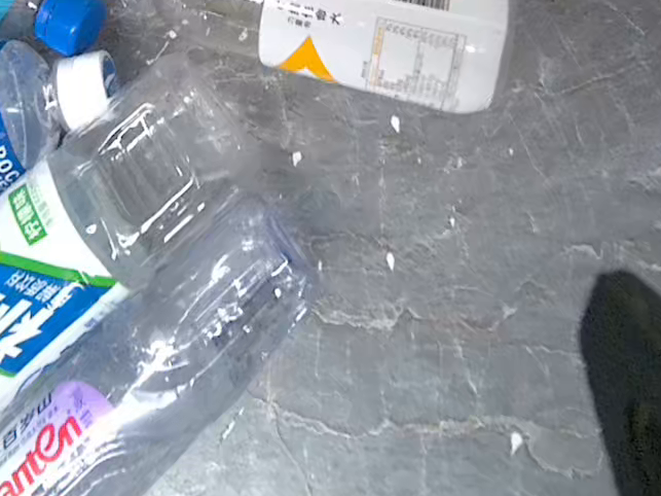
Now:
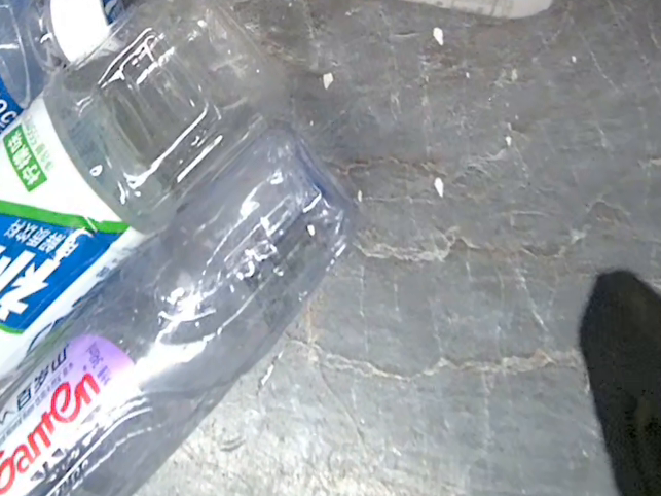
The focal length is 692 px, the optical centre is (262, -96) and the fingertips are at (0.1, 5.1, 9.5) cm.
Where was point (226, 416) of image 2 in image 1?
[189, 468]
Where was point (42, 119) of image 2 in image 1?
[45, 180]
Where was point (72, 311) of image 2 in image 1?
[58, 358]
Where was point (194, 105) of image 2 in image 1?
[181, 174]
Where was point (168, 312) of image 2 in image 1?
[146, 362]
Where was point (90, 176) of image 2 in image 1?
[86, 234]
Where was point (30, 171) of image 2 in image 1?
[32, 226]
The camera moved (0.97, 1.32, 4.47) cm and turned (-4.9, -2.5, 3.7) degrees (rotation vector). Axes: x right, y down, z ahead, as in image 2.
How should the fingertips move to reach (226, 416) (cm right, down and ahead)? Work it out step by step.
Same point in image 1: (189, 468)
Lens distortion: small, but non-square pixels can throw off triangulation
Depth by eye ~ 27.6 cm
Right of the camera ~ -1.4 cm
Down from the camera ~ 19.0 cm
From the fingertips = (right, down, depth) - fingertips = (-1.4, 19.0, 27.6) - (0.1, 5.1, 9.5) = (-1.5, 13.9, 18.1) cm
Is that point where the fingertips would close? no
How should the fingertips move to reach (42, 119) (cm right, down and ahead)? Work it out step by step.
Same point in image 1: (45, 180)
Lens distortion: small
With the camera's turn undone = (45, 180) rotated by (4.9, 2.5, -3.7) degrees = (99, 122)
Disparity in x = 99 - 42 = 57 px
Pixels from centre = 99 - 262 = -163 px
Depth = (focal length * move right - pixels from centre * move ahead) / disparity = (692 * 0.97 - (-163) * 4.47) / 57 = (671.24 - (-728.61)) / 57 = 1399.85 / 57 = 24.6 cm
Right of the camera ~ -7.8 cm
Down from the camera ~ 7.1 cm
From the fingertips = (right, down, depth) - fingertips = (-7.8, 7.1, 24.6) - (0.1, 5.1, 9.5) = (-7.9, 2.0, 15.1) cm
Is that point where the fingertips would close? no
